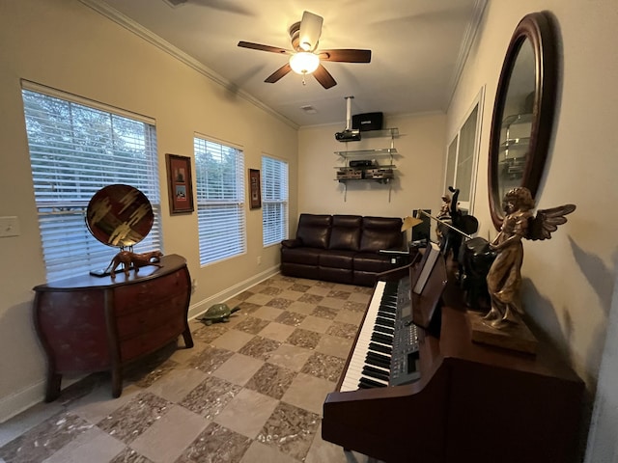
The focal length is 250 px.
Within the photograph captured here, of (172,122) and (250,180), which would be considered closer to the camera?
(172,122)

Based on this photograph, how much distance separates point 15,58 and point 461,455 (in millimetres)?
2792

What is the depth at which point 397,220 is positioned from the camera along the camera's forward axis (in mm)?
4176

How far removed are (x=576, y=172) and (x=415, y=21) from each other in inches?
77.6

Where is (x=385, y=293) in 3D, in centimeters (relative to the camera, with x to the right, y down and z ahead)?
(50, 41, 162)

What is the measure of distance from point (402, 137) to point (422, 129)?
0.33 m

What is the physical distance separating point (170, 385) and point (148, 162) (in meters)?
1.87

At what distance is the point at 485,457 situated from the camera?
61cm

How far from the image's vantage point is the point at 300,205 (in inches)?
198

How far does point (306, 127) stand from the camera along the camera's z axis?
15.6 feet

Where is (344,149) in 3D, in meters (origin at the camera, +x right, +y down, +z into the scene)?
(0.66, -1.52, 4.61)

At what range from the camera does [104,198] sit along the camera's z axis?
1751 mm

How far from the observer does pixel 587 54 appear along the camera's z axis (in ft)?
2.18

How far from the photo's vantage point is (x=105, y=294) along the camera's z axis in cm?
155

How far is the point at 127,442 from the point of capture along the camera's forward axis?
134cm

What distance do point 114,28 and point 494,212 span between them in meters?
2.94

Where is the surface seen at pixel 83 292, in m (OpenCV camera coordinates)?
(-1.40, 0.38, 1.53)

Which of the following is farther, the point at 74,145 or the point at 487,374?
the point at 74,145

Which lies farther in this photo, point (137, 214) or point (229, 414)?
point (137, 214)

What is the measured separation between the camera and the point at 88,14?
5.80 feet

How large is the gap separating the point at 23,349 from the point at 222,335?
1302 mm

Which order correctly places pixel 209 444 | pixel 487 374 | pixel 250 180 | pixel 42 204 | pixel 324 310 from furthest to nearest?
pixel 250 180 → pixel 324 310 → pixel 42 204 → pixel 209 444 → pixel 487 374

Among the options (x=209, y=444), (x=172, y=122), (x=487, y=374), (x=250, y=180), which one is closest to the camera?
(x=487, y=374)
